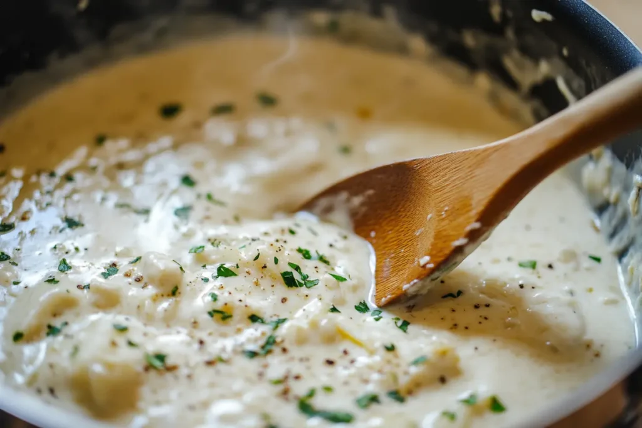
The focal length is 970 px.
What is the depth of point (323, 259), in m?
0.29
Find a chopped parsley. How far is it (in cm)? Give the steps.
Location: (322, 413)
Edge pixels: (298, 402), (351, 422)
Size in pixels = sqrt((351 - 298)^2 + (422 - 402)^2) = 57 px
Real size ≈ 1.4 cm
Depth = focal length * real size / size in pixels = 970 * 1.4 / 57 = 23.8 cm
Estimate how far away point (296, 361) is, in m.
0.26
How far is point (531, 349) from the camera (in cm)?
26.3
